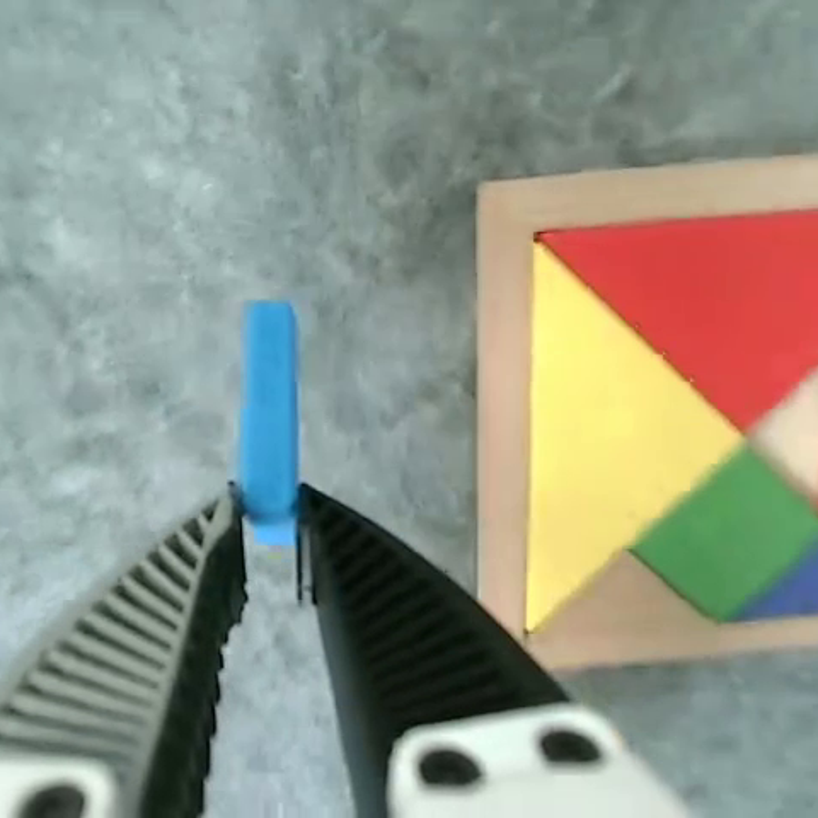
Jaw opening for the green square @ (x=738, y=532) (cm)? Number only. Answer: 3.5
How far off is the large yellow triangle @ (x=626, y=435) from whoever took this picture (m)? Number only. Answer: 0.172
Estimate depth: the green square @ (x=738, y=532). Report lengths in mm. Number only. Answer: 181
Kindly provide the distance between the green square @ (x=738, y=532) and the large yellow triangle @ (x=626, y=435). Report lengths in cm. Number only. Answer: 3.9
